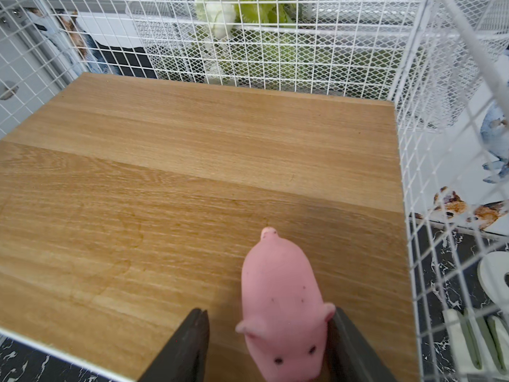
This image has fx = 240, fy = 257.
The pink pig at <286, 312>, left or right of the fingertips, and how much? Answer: right: 0.5 centimeters
